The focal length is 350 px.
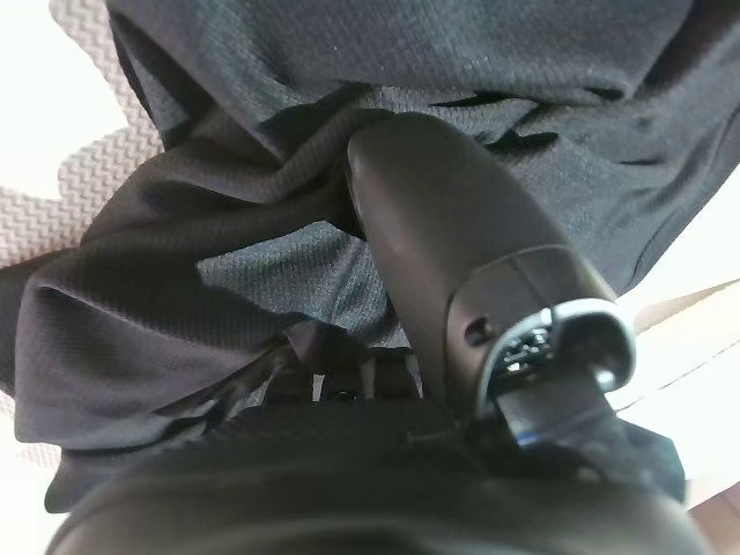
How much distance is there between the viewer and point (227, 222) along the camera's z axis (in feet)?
0.36

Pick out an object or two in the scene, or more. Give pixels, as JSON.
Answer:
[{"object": "cloth", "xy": [230, 266]}]

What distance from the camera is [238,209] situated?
4.34 inches
